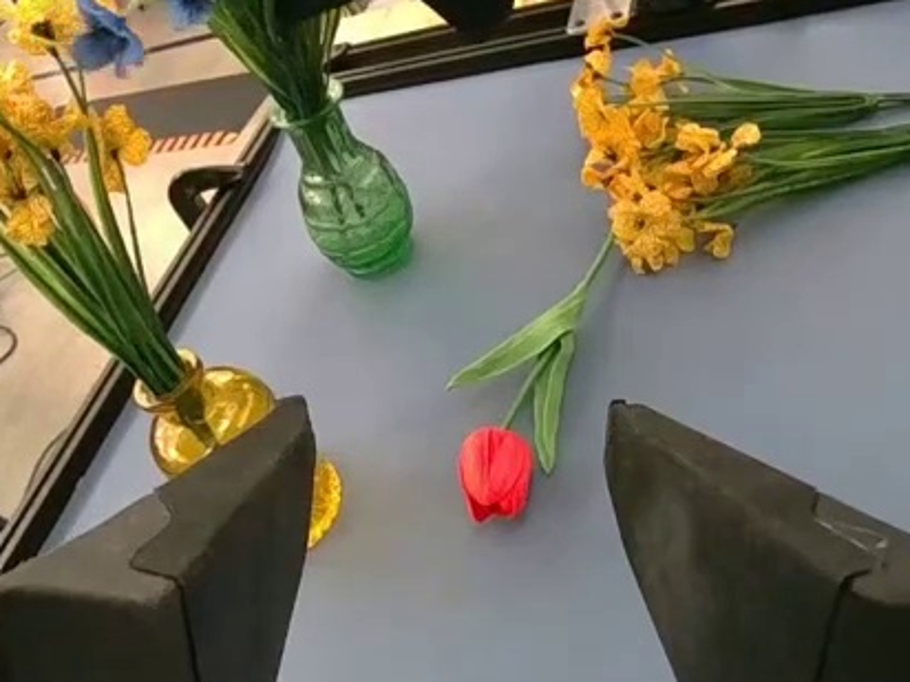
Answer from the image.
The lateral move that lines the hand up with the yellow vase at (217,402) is 9 cm left.
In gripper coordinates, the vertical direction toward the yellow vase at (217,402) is down.
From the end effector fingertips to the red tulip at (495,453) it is 24 cm.
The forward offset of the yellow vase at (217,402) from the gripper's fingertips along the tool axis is 20 cm.
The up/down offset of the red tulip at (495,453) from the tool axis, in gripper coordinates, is 13 cm down.
